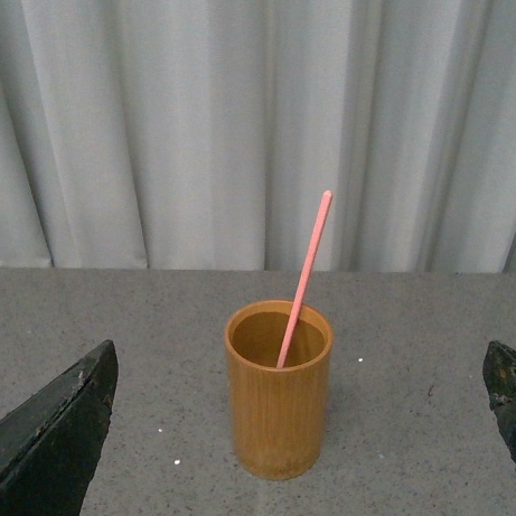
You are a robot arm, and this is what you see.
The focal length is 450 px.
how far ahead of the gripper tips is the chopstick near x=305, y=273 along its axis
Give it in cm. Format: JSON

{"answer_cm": 22.8}

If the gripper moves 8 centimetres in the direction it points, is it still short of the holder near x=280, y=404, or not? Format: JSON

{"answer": true}

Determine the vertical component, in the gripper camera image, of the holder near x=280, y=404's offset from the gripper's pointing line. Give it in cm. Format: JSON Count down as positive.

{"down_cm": 18.9}

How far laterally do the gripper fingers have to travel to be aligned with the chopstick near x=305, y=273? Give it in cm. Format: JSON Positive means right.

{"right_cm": 3.1}

